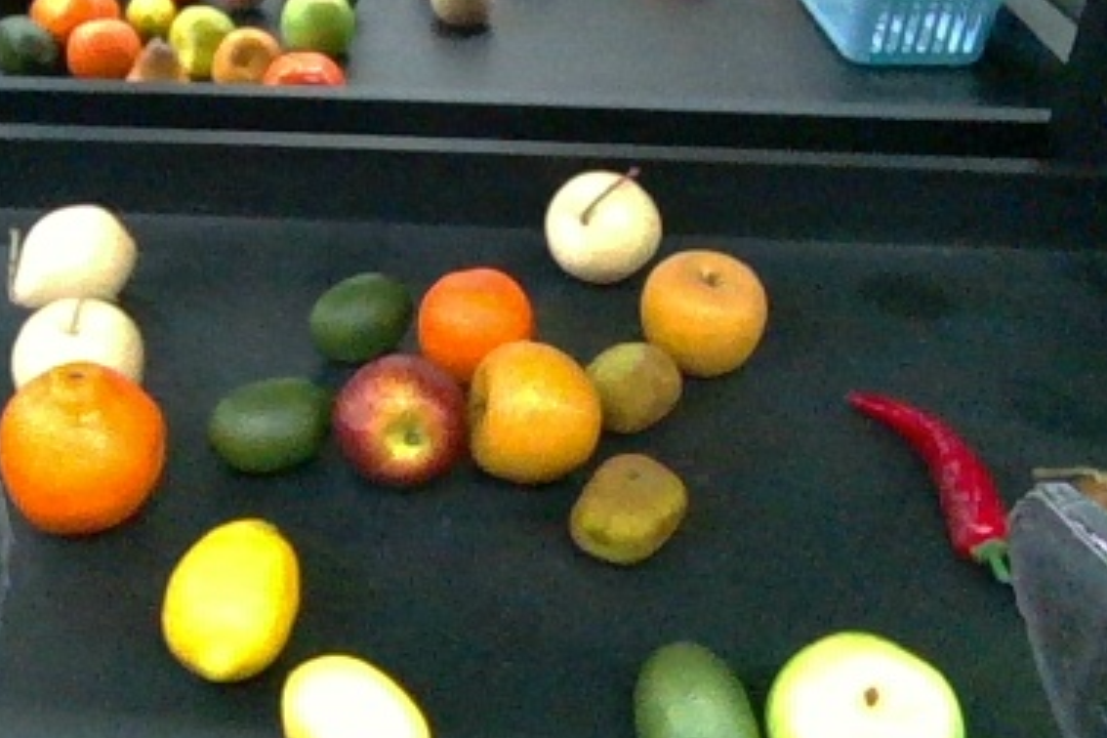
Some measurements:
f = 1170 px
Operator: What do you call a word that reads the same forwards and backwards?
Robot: A palindrome
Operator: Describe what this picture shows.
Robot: Assorted fruits and a red chili pepper are spread over a dark surface, with more produce and a light blue basket behind them.
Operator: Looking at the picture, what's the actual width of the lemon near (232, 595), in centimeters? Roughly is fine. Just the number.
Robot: 8
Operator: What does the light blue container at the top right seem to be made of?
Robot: It seems to be made of plastic.
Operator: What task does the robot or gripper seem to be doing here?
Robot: Picking up or sorting produce
